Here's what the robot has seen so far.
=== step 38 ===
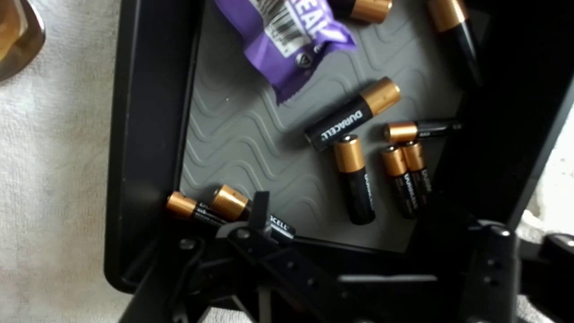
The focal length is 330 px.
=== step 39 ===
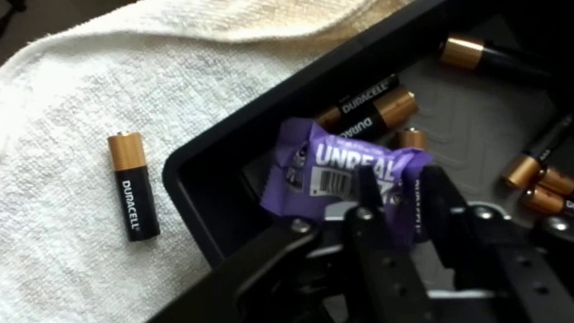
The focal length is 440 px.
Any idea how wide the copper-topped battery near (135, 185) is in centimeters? 1.3 cm
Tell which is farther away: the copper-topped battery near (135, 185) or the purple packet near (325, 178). The farther one is the copper-topped battery.
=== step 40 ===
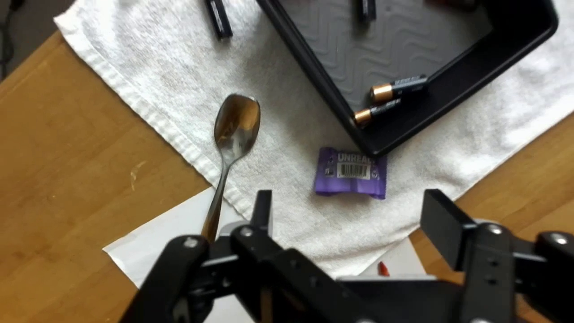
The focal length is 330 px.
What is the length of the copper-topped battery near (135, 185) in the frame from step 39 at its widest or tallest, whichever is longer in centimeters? Looks like 4.7 cm.
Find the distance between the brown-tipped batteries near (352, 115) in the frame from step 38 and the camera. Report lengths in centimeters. It's about 15.7 cm away.
